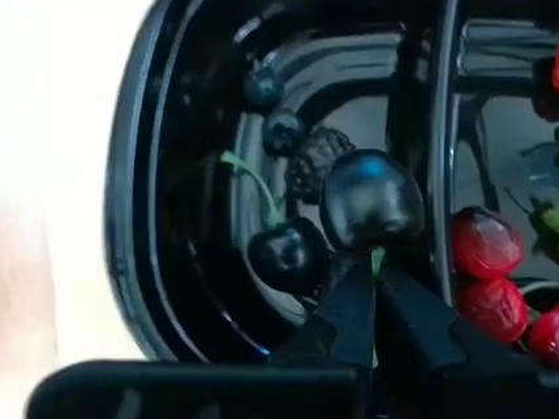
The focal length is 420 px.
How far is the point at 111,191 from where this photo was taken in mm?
116

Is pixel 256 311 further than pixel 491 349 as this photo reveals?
Yes

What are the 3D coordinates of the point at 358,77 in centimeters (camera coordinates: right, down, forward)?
(3.0, -4.9, 15.3)

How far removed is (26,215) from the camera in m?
0.172

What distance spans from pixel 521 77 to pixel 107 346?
0.181m

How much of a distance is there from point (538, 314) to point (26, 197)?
191 millimetres

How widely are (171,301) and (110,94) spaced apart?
0.096 meters

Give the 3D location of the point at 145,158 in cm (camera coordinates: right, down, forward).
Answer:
(-3.6, -1.4, 11.9)

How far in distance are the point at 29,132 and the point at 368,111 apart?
0.436 feet

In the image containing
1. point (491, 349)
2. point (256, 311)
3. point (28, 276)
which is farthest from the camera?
point (28, 276)

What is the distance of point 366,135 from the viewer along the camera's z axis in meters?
0.150

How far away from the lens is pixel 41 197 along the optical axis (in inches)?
6.78

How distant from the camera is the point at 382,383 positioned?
0.083m

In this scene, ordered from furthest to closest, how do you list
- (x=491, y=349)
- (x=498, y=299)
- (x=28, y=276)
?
1. (x=28, y=276)
2. (x=498, y=299)
3. (x=491, y=349)

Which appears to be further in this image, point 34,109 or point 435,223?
point 34,109

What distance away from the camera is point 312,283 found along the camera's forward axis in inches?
5.39

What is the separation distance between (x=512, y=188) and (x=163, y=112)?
4.68 inches

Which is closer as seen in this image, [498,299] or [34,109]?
[498,299]

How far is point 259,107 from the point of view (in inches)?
6.08

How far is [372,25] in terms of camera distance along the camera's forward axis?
0.150 m

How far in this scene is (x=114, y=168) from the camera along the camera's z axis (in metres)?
0.116

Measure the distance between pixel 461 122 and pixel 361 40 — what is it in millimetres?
48

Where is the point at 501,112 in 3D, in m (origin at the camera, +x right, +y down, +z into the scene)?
(0.082, -0.036, 0.146)
